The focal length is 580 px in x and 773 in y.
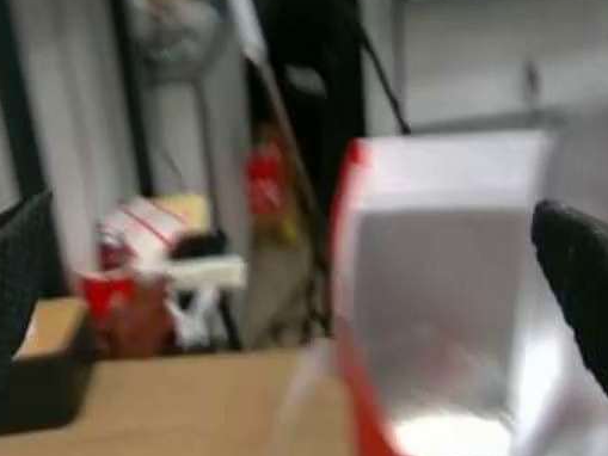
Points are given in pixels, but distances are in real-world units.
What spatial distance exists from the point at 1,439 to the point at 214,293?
590 mm

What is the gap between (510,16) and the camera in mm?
2497

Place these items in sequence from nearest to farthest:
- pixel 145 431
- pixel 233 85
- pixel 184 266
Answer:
pixel 145 431, pixel 184 266, pixel 233 85

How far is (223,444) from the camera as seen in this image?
1.998ft

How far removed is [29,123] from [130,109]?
20.00 inches

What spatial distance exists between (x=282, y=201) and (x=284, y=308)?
519 mm

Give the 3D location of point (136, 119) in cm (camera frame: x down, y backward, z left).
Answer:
(-18.7, -129.4, 38.6)

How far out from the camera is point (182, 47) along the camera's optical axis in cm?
175.0

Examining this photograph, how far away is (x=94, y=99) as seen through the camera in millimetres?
1128

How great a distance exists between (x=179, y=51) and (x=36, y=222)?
5.547ft

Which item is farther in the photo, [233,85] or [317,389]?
[233,85]

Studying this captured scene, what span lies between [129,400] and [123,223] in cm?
62.4

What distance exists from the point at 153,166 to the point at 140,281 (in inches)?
15.45

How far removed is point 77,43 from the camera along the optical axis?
1039 millimetres

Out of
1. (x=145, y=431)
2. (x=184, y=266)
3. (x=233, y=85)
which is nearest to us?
(x=145, y=431)

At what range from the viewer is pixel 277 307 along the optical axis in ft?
6.957

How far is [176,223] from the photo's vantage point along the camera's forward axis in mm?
1237

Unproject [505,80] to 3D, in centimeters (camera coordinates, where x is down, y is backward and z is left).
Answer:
(-48.5, -259.3, -87.1)

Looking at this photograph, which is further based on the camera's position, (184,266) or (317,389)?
(184,266)

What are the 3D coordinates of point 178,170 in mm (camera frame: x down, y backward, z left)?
(-132, -1722, 382)

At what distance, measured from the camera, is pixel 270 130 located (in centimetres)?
265.2

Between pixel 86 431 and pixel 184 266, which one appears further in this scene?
pixel 184 266

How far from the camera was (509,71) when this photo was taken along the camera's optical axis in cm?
258.0
